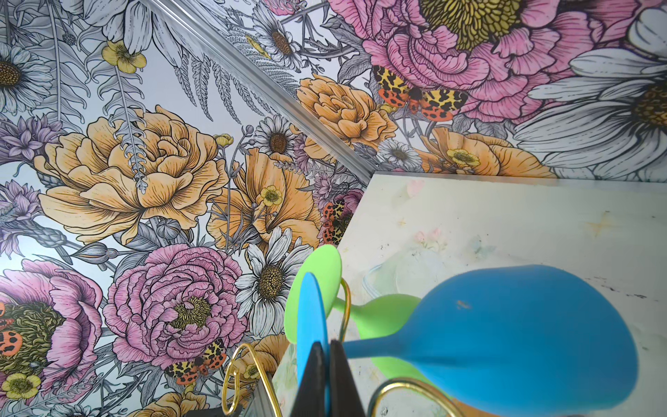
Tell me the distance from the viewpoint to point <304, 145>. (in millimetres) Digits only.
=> 705
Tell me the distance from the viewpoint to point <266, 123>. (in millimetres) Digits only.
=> 644
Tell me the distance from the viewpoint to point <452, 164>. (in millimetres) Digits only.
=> 521
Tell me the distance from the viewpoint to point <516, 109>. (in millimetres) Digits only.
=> 317
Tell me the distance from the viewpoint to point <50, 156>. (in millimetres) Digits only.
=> 468
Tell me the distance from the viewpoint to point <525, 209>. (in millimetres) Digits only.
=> 391
